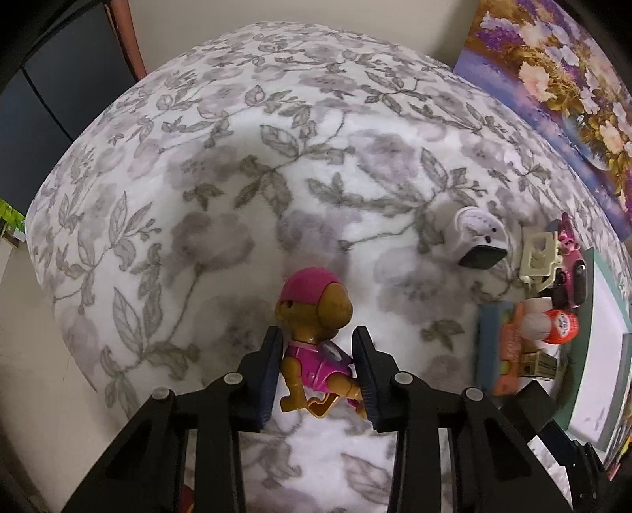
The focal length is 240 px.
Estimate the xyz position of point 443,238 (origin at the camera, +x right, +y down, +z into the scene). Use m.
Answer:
(0.100, -0.025, 0.168)

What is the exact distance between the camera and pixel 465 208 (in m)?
0.159

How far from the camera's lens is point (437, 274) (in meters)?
0.159

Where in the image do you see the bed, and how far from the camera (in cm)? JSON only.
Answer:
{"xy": [245, 165], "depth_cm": 18.1}

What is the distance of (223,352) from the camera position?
0.454 ft

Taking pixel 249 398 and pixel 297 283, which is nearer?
pixel 249 398

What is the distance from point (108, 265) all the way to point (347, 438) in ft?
0.744

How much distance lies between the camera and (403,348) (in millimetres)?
143

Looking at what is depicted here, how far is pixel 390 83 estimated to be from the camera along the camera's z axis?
237 millimetres

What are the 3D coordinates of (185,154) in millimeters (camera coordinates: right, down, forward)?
(-122, -110, 186)

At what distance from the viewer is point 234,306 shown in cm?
14.7

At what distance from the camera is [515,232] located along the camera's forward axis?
6.89 inches

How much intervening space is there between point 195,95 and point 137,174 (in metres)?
0.137

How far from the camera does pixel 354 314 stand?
149 mm

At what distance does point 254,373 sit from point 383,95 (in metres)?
0.304

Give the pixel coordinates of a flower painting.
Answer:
(553, 90)

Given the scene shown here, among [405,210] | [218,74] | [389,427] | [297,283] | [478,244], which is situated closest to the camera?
[389,427]

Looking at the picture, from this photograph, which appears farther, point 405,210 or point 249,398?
point 405,210

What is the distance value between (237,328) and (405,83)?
1.158 ft
